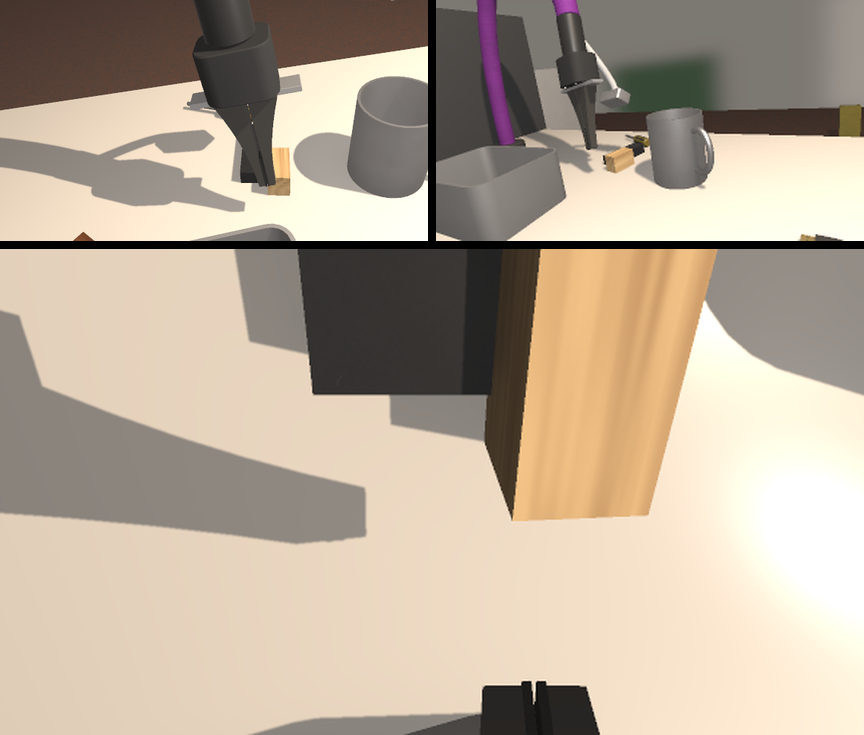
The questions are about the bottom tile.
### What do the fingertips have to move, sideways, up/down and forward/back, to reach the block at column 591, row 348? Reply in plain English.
The displacement from the fingertips to the block at column 591, row 348 in the end-effector frame is 0.8 cm right, 5.9 cm up and 1.7 cm forward.

